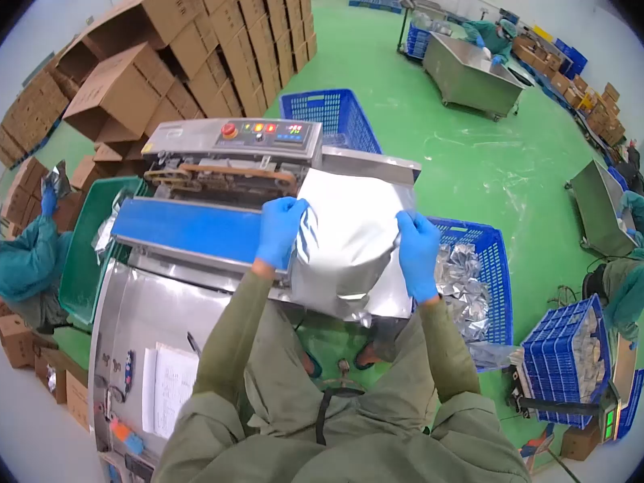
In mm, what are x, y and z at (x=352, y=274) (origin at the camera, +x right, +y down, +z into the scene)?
(53, 56, 417)

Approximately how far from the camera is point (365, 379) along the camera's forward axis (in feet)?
3.233

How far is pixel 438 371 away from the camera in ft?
1.217

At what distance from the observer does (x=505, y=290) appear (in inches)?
31.15

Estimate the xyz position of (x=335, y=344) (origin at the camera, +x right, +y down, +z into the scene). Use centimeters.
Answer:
(6.1, 47.0, 106.2)

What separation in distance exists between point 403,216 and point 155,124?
2.893 feet

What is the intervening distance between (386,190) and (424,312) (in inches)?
8.65

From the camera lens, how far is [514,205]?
1355mm

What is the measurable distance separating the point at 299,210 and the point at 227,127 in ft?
1.062

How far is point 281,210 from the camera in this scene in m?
0.432

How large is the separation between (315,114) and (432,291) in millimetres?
1293

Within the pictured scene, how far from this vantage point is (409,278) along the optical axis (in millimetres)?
381

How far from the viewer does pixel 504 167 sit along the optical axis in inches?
58.03

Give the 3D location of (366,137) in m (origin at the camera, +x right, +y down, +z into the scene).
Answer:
(0.219, -0.513, 1.132)

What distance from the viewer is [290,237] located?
0.424 m

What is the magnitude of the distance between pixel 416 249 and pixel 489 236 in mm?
814

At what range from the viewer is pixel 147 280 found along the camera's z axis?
69.4 cm
